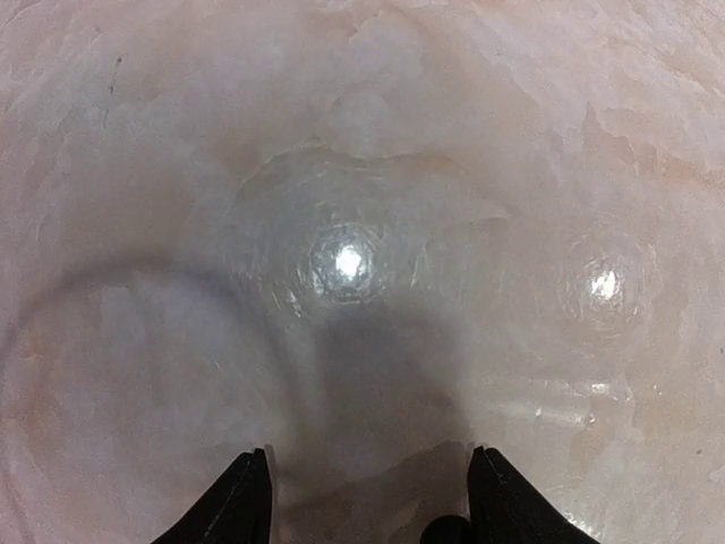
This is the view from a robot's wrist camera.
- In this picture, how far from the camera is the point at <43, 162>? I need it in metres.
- Estimated at 0.111 metres.
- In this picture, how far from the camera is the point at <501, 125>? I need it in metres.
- I'd say 0.110 metres.
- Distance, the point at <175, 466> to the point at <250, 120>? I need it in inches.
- Approximately 4.1 inches.
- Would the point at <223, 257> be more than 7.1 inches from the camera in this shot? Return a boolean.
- False
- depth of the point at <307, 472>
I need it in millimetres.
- That's 99 millimetres.
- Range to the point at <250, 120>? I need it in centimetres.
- It's 11.1 centimetres away.
